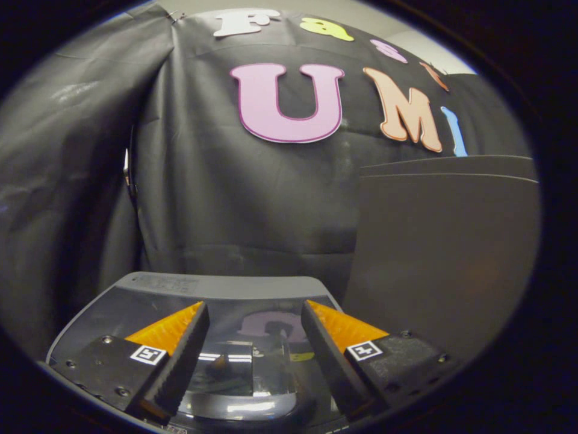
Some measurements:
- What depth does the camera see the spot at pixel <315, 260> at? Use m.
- Its depth is about 0.317 m.
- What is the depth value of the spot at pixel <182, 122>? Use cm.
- Depth: 26.0 cm.
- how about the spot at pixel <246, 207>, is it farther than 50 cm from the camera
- No
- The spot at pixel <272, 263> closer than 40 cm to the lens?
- Yes
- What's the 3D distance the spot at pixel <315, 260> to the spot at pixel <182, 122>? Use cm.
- Roughly 35.0 cm in a straight line.
